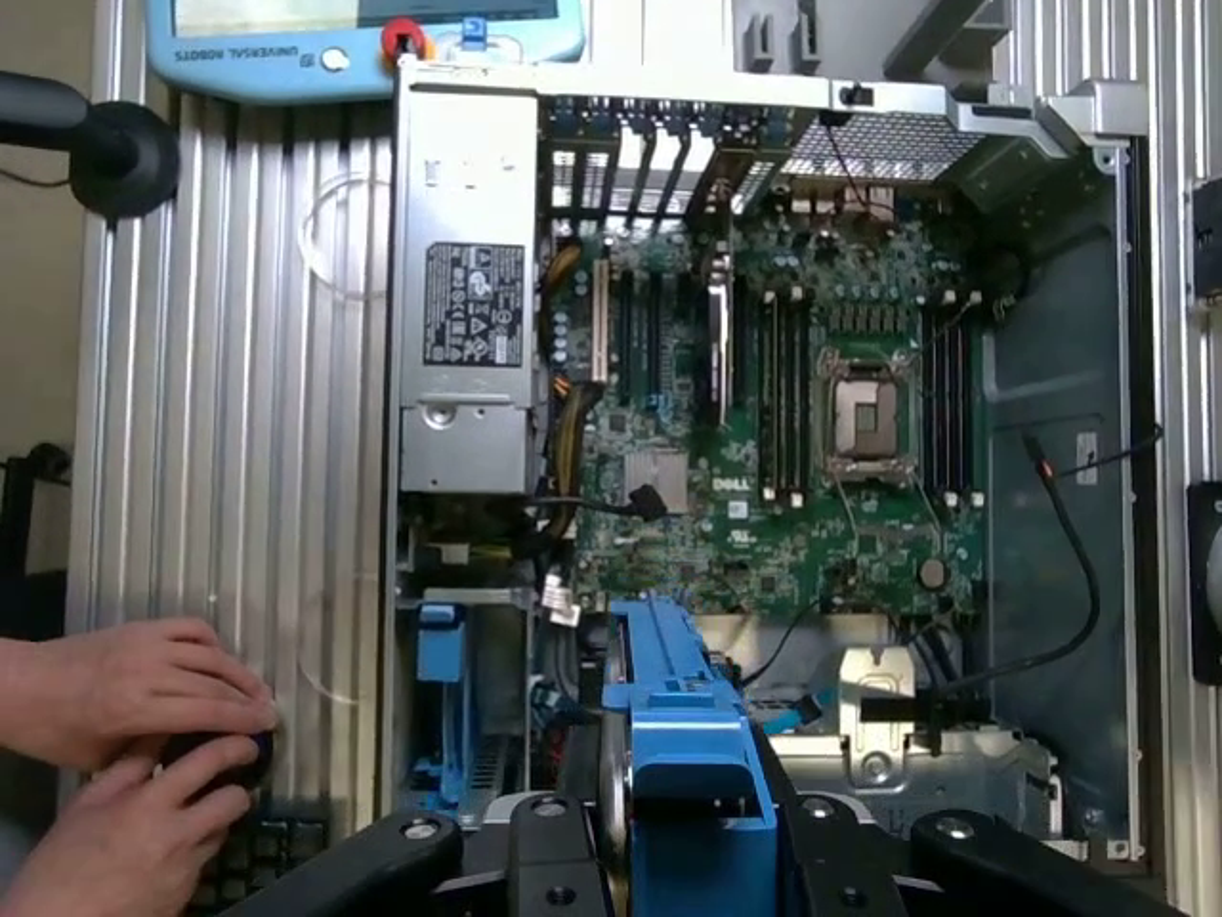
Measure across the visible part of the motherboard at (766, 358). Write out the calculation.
Actual span ≈ 29.1 cm
Opposite edges: (764, 219), (771, 616)
Apparent span = √((771 − 764)² + (616 − 219)²) = 397 px
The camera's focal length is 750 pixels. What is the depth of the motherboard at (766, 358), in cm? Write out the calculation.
Distance from the camera = focal length × actual span / apparent span = 750 × 29.1 / 397 = 55.0 cm
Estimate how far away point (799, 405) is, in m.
0.547
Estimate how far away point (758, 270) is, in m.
0.551
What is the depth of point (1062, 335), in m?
0.475
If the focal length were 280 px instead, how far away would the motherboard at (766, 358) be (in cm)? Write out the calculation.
Distance from the camera = focal length × actual span / apparent span = 280 × 29.1 / 397 = 20.5 cm
